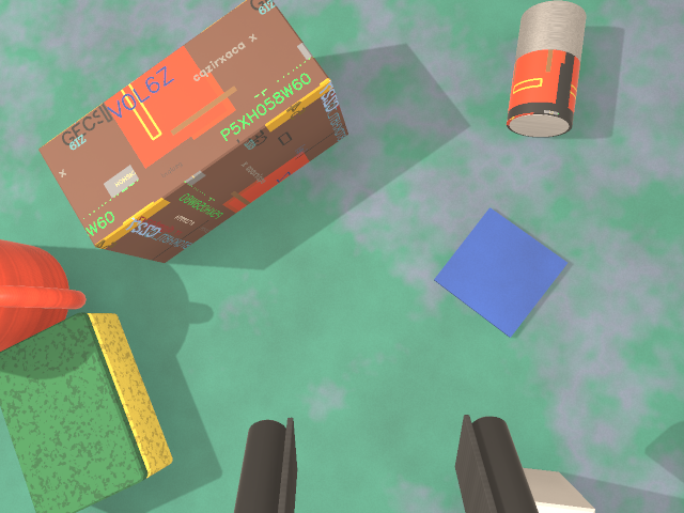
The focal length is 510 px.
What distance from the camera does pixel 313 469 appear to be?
0.277 meters

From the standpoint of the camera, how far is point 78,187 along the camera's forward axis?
240mm

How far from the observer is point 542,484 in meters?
0.236

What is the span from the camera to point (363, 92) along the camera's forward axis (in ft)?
0.984

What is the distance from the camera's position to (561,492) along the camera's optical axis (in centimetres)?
22.7

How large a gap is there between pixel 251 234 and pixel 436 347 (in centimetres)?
12.4

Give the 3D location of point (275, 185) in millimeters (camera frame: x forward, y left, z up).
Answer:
(299, 39, 42)

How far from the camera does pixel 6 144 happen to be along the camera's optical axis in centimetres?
32.7

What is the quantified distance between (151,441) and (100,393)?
38mm

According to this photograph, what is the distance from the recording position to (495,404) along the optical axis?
26.9 centimetres

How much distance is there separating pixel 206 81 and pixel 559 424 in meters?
0.246

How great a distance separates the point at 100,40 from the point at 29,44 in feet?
0.165

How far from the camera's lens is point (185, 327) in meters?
0.297

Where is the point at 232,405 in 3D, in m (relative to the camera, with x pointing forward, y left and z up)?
(0.287, 0.062, -0.084)

